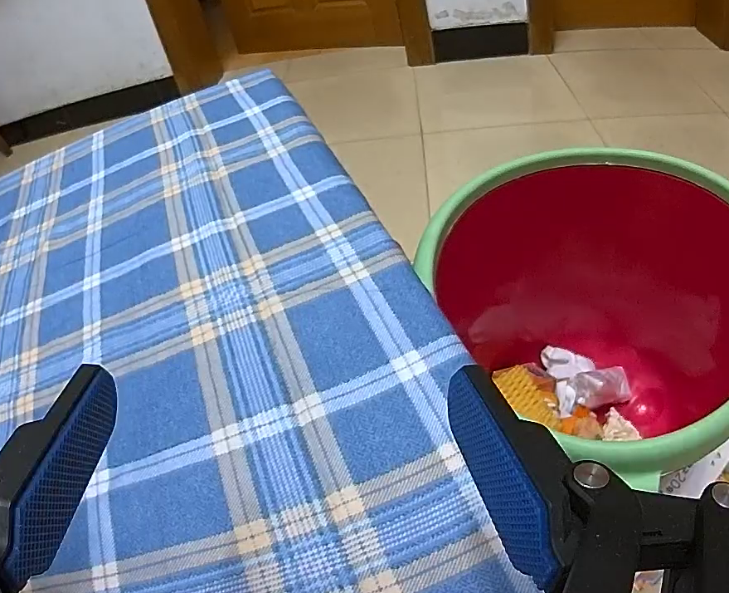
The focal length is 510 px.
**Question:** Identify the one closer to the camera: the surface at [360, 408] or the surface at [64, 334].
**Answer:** the surface at [360, 408]

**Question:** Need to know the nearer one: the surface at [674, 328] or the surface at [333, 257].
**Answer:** the surface at [333, 257]

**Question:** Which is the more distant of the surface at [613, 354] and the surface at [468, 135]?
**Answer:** the surface at [468, 135]

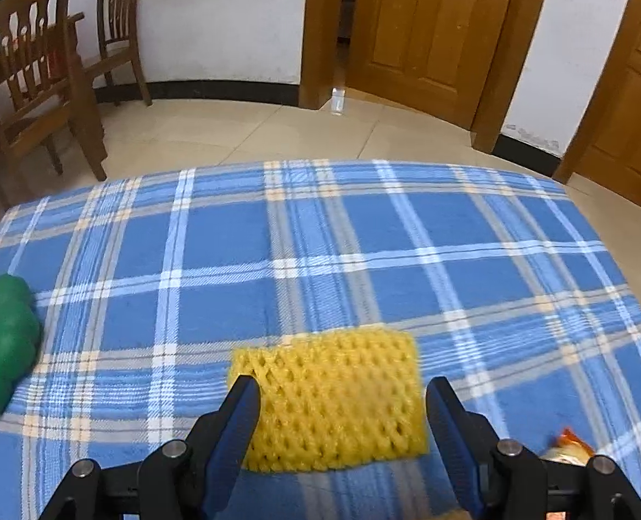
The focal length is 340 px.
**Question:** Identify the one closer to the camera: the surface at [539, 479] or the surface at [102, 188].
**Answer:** the surface at [539, 479]

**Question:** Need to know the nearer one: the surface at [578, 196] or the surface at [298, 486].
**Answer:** the surface at [298, 486]

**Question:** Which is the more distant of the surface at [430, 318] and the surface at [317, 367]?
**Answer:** the surface at [430, 318]

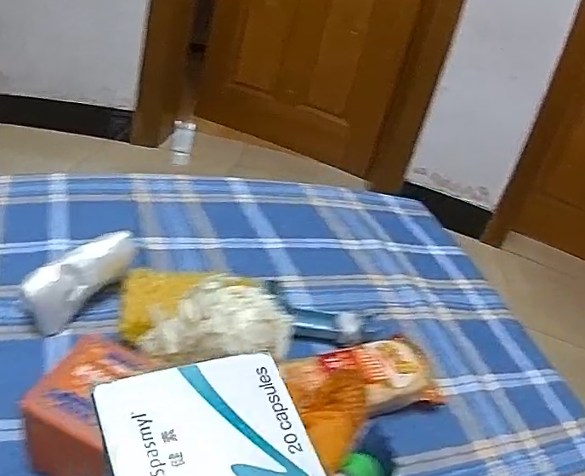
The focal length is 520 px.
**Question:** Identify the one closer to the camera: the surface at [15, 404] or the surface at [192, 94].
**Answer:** the surface at [15, 404]

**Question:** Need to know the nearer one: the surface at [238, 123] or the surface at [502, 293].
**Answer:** the surface at [502, 293]

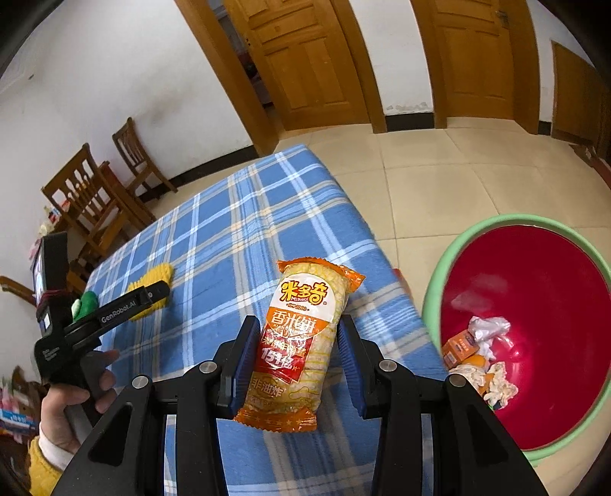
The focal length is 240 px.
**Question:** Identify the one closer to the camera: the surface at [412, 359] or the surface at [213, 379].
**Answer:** the surface at [213, 379]

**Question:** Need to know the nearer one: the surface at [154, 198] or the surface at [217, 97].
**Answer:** the surface at [217, 97]

